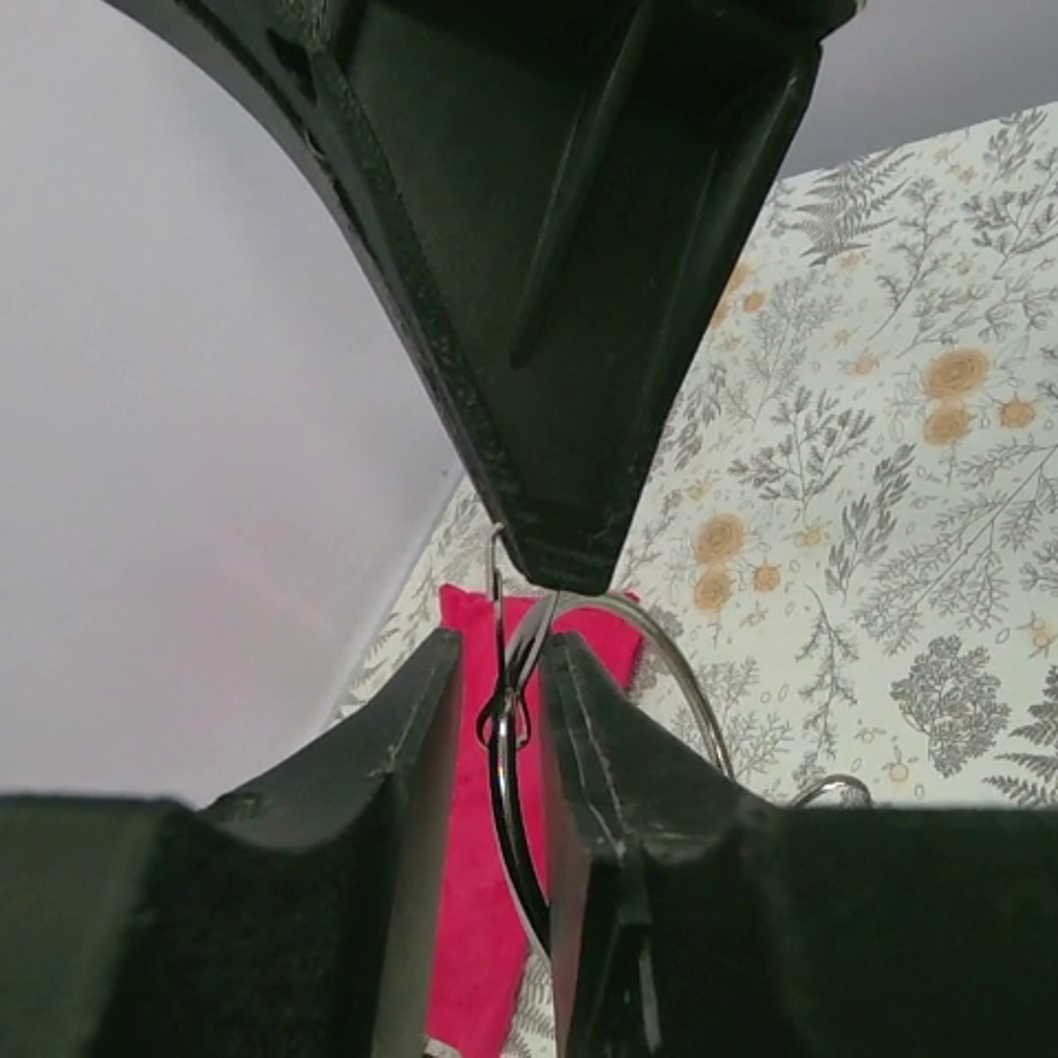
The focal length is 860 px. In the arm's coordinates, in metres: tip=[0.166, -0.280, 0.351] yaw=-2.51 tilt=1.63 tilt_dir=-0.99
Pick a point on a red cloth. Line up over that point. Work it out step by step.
Red cloth: at (481, 946)
Going straight down, the gripper lands at: (1028, 1045)
Offset right in the picture ≈ -0.279 m
Offset up in the picture ≈ 0.094 m
Picture right, in the arm's axes = (cos(yaw), sin(yaw)) = (cos(-2.51), sin(-2.51)) = (-0.807, -0.590)
Picture up, in the arm's axes = (-sin(yaw), cos(yaw)) = (0.590, -0.807)
Move = offset right × picture right + offset up × picture up = -0.279 × (-0.807, -0.590) + 0.094 × (0.590, -0.807) = (0.281, 0.089) m
New position = tip + move = (0.166, -0.280) + (0.281, 0.089) = (0.447, -0.191) m
Distance to move = √(0.281² + 0.089²) = 0.295 m
Lined up already (within 0.02 m)? 0.295 ≥ 0.02, so no
